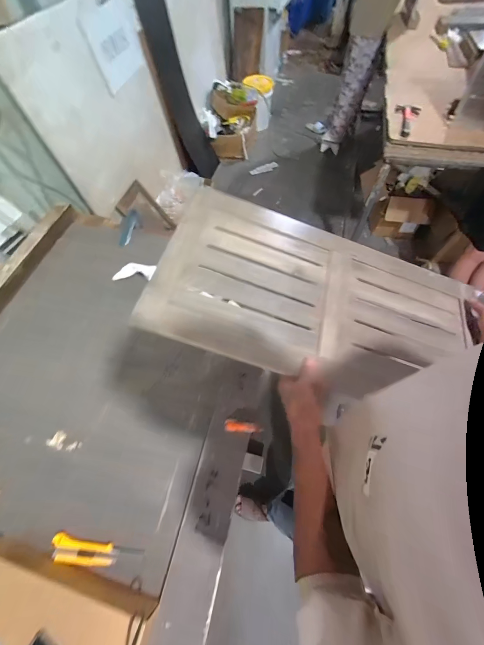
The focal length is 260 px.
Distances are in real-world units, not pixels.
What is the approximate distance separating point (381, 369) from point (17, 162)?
1635 mm

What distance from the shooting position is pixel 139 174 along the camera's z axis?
1.78 meters

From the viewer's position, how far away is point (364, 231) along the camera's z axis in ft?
6.76

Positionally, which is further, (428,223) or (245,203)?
(428,223)

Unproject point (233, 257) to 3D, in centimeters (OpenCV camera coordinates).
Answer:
(-1.8, -14.2, 57.1)

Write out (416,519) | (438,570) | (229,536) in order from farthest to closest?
(229,536), (416,519), (438,570)

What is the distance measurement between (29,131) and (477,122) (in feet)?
6.25

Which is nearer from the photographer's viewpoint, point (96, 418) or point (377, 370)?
point (377, 370)

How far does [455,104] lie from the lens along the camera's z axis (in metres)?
1.11

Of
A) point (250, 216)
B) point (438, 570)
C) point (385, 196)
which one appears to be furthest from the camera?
point (385, 196)

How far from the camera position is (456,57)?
1.44m

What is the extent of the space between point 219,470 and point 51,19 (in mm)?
1751

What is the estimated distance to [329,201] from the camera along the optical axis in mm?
2193

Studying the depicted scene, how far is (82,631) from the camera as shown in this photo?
16.76 inches

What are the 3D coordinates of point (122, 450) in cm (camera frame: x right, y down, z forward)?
(-27.5, 29.6, 60.7)

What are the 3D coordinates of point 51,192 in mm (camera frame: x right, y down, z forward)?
(-966, -657, 1326)

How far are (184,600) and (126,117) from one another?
218.7 centimetres

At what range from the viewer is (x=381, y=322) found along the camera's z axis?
0.58m

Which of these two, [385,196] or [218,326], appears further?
[385,196]

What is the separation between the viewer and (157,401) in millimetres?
659

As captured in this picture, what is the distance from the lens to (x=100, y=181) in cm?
153.4

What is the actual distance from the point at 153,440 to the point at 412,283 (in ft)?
2.40

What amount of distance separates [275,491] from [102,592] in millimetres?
894
